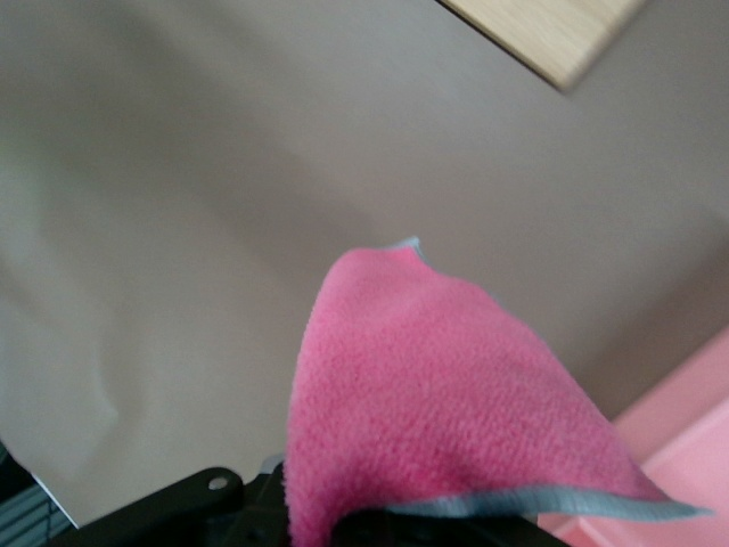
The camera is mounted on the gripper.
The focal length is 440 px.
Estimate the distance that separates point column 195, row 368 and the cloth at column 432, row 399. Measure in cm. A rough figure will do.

52 cm

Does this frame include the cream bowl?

no

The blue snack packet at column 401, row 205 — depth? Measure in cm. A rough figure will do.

I don't see a blue snack packet.

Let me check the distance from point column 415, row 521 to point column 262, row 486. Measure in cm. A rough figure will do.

4 cm

